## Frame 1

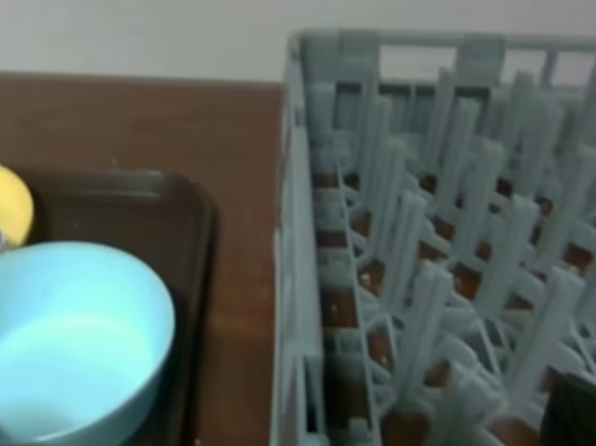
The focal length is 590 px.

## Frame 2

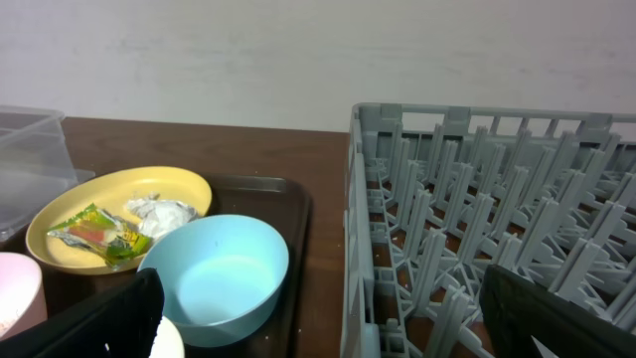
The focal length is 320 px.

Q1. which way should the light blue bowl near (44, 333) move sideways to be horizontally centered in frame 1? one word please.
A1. Right.

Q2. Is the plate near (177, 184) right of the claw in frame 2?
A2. No.

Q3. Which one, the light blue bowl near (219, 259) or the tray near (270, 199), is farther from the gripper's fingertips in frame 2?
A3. The tray.

